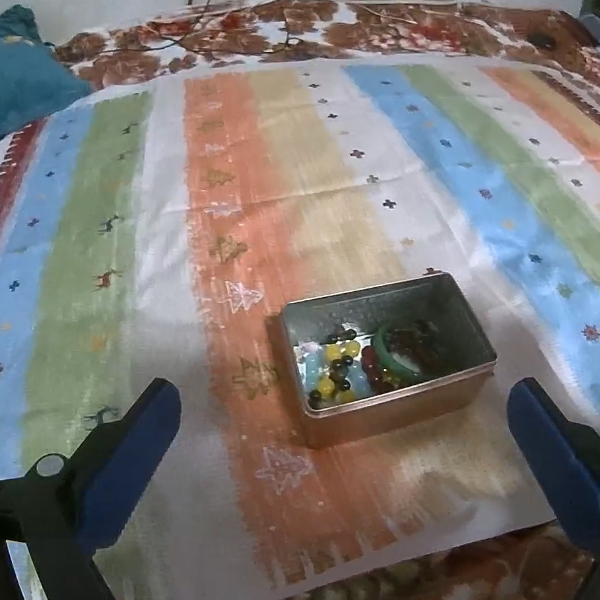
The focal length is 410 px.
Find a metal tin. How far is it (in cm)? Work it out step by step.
Pixel: (436, 298)
Opposite edges: (369, 288), (403, 426)
Span in pixels = √((403 − 369)² + (426 − 288)²) = 142 px
Actual span ≈ 10.8 cm
Depth = focal length × actual span / span in pixels = 410 × 10.8 / 142 = 31.2 cm
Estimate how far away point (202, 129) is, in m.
0.561
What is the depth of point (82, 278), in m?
0.368
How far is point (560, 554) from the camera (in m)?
0.157
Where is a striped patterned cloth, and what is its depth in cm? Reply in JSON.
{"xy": [136, 236], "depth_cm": 41.0}
